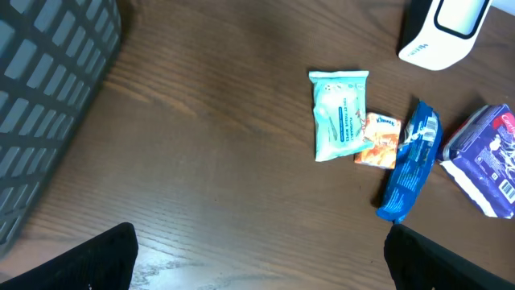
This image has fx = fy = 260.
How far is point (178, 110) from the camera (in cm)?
34.3
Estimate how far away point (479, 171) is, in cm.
37.2
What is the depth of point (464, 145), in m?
0.373
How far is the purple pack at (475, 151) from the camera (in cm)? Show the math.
True span ≈ 14.5 cm
Edges: (475, 112), (475, 205)
Span in pixels = 205 - 112 = 93 px
Depth = focal length * true span / span in pixels = 260 * 14.5 / 93 = 40.5 cm
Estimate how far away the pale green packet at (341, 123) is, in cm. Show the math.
True span ≈ 12.2 cm
Edges: (338, 72), (344, 155)
Span in pixels = sqrt((344 - 338)^2 + (155 - 72)^2) = 83 px
Depth = focal length * true span / span in pixels = 260 * 12.2 / 83 = 38.2 cm
